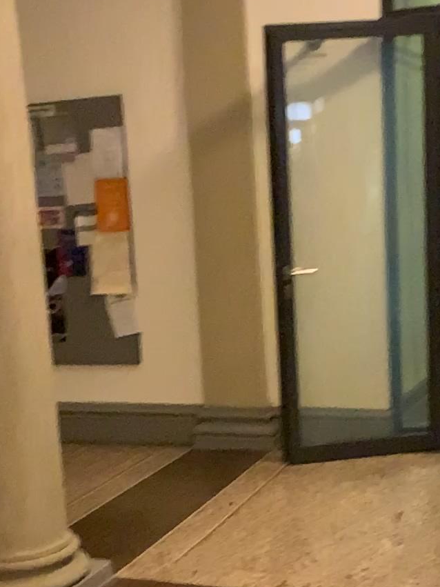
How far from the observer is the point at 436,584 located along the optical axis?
160 inches

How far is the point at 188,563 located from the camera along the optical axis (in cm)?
435

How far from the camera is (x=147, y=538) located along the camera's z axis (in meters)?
4.69

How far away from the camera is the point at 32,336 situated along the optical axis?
3.98m

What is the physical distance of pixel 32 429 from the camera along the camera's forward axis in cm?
401
